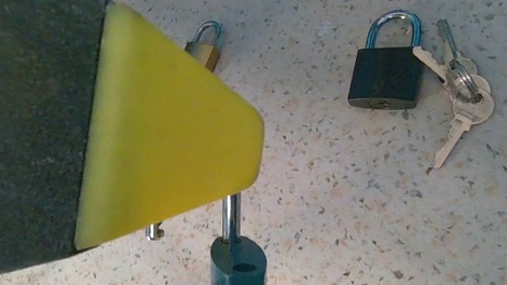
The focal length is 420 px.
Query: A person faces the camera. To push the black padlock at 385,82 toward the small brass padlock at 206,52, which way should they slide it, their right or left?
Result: right
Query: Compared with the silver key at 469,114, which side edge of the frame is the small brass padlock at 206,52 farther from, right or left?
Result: right
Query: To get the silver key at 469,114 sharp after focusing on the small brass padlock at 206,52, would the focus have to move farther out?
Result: no
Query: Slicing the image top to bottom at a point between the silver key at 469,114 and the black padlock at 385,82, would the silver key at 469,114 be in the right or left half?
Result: right
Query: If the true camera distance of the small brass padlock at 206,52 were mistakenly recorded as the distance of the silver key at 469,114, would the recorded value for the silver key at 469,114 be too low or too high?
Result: too high
